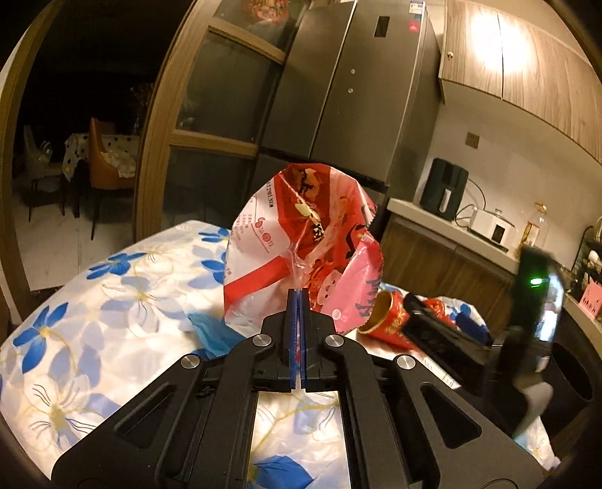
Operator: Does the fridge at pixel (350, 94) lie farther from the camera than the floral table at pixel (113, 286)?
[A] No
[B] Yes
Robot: [B] Yes
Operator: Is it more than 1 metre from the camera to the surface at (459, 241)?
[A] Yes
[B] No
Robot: [B] No
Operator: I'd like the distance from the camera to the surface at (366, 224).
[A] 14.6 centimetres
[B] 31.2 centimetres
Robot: [A] 14.6 centimetres
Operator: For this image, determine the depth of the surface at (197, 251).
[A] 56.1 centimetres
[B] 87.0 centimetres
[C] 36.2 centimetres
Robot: [C] 36.2 centimetres
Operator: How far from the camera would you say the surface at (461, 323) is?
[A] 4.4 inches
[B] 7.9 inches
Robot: [B] 7.9 inches
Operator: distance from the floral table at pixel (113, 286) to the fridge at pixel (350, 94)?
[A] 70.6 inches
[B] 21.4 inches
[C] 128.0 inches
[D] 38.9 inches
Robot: [D] 38.9 inches
